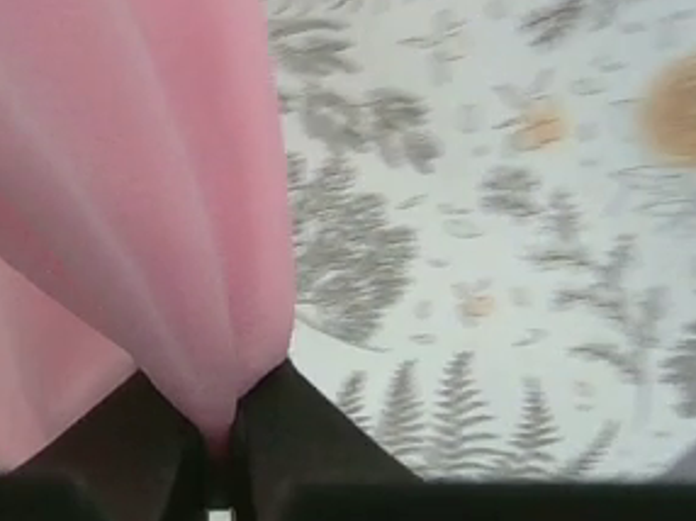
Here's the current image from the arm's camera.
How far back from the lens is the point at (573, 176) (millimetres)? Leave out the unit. 310
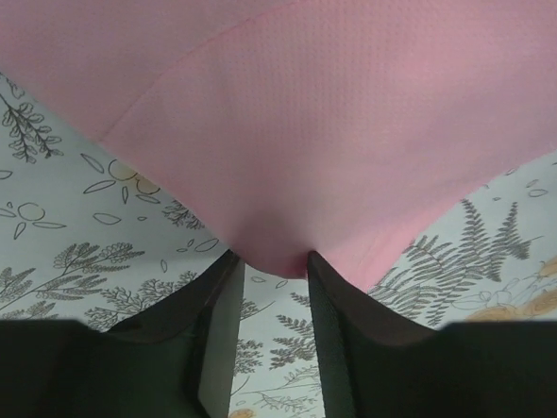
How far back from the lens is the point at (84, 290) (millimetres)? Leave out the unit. 152
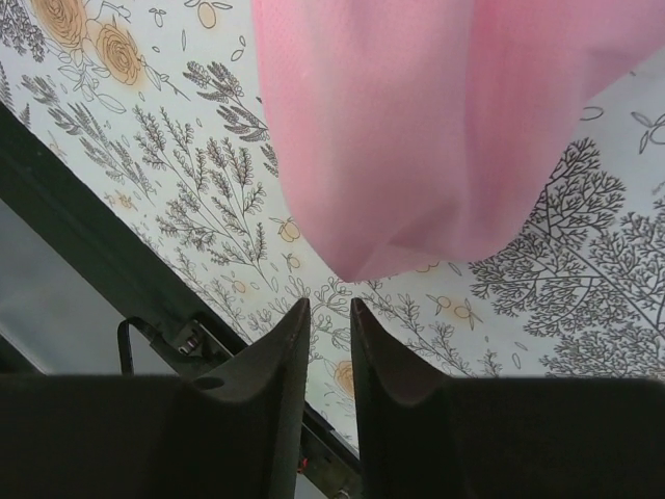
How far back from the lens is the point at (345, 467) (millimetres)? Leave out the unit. 311
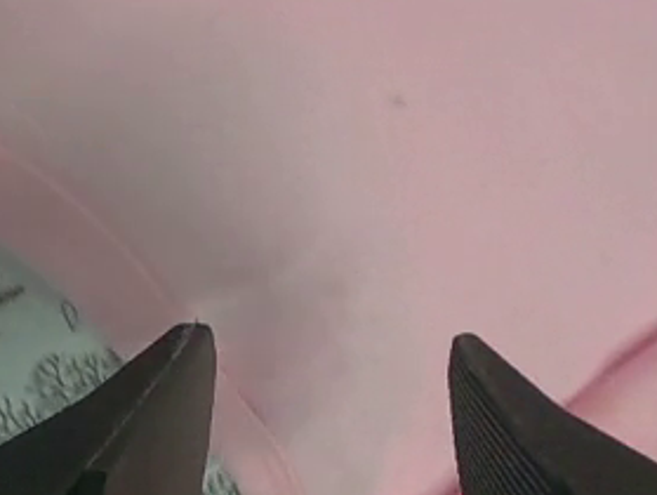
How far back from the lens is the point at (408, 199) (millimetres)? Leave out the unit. 193
